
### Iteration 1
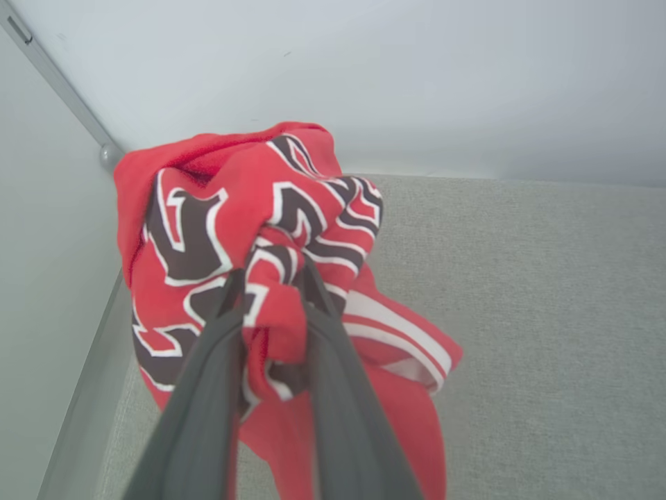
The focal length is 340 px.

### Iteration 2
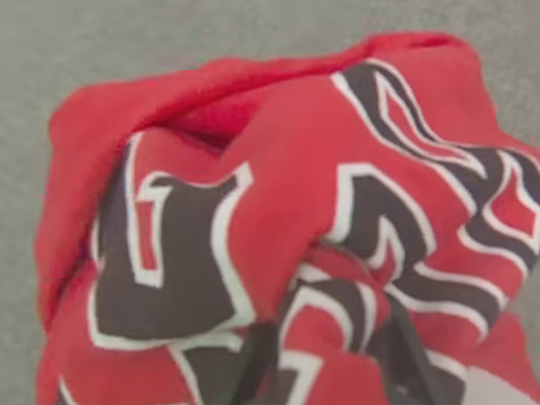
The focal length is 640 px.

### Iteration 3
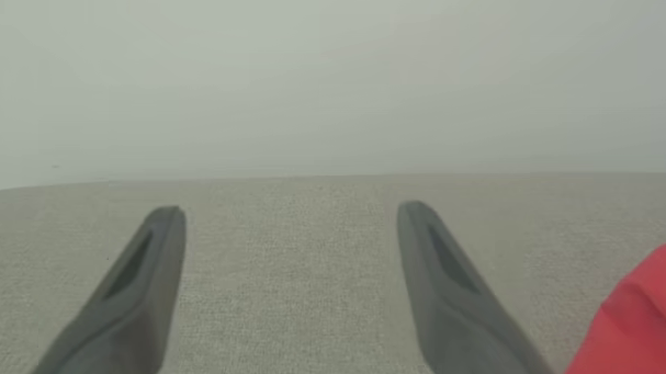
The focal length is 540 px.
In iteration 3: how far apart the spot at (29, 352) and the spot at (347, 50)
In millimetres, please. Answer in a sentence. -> The distance of the spot at (29, 352) from the spot at (347, 50) is about 468 mm.
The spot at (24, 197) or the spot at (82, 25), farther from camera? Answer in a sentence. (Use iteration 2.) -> Comparing the spot at (24, 197) with the spot at (82, 25), the object at greater depth is the spot at (82, 25).
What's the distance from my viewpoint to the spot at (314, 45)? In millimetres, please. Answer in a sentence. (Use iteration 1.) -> The depth of the spot at (314, 45) is 394 mm.
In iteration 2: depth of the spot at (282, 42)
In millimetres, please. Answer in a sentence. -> Looking through the camera, the spot at (282, 42) is about 289 mm away.
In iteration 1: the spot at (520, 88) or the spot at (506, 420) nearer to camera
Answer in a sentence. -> Of the two, the spot at (520, 88) and the spot at (506, 420), the one nearest the camera is the spot at (506, 420).
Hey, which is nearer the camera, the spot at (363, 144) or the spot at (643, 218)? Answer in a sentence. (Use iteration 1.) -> The spot at (363, 144) and the spot at (643, 218) differ in depth, and the closer of them is the spot at (643, 218).
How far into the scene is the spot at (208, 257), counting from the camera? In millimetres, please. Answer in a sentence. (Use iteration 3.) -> The spot at (208, 257) appears at a camera distance of 378 mm.
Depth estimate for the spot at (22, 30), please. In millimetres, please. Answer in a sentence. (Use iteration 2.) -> The spot at (22, 30) lies at roughly 321 mm from the camera.
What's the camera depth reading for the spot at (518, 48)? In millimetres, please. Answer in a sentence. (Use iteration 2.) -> The distance between the lens and the spot at (518, 48) is 275 mm.
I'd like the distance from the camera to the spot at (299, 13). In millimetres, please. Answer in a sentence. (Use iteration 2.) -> The estimated depth of the spot at (299, 13) from the camera is 297 mm.
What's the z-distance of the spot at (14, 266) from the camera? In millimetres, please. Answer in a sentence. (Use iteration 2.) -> Relative to the camera, the spot at (14, 266) sits at a depth of 250 mm.
